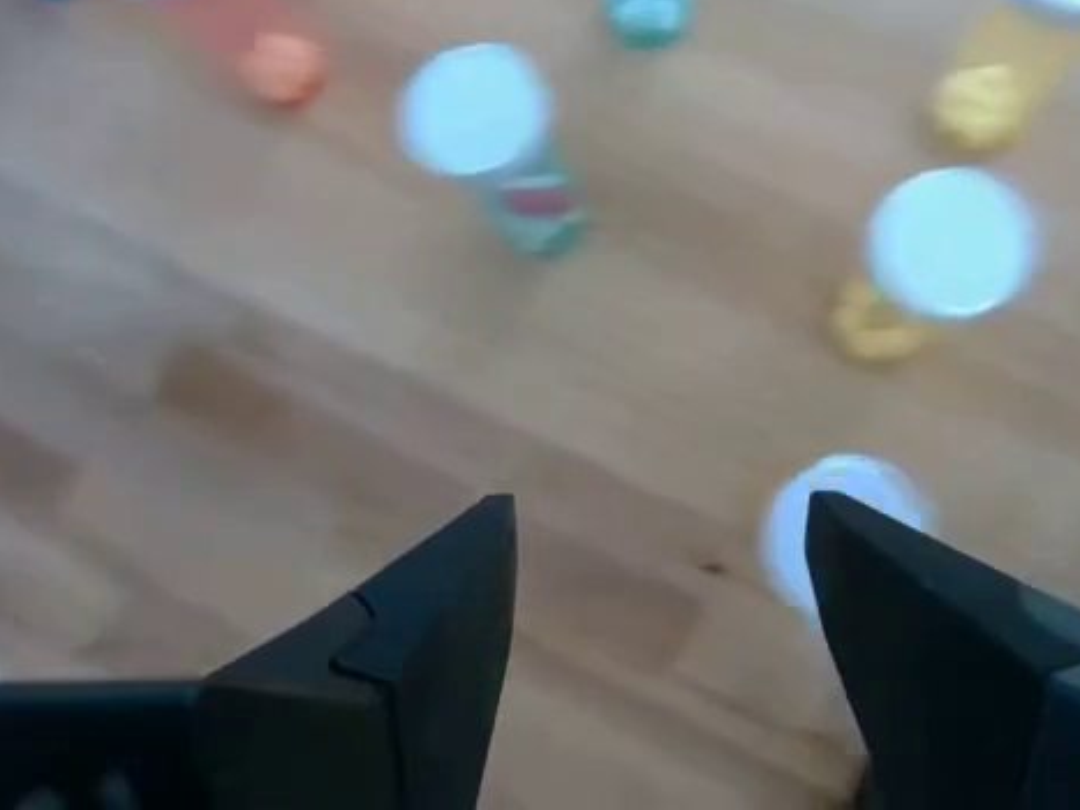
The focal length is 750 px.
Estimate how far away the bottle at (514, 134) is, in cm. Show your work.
Actual span ≈ 2.4 cm
Edges: (467, 189), (549, 95)
Span in pixels = √((549 - 467)² + (189 - 95)²) = 125 px
Depth = focal length × actual span / span in pixels = 750 × 2.4 / 125 = 14.4 cm
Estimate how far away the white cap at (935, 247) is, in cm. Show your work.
Actual span ≈ 2.8 cm
Edges: (868, 265), (1034, 223)
Span in pixels = √((1034 - 868)² + (265 - 223)²) = 171 px
Depth = focal length × actual span / span in pixels = 750 × 2.8 / 171 = 12.3 cm
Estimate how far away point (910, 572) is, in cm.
7.8
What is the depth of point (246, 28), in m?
0.23
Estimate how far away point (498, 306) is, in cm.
20.1
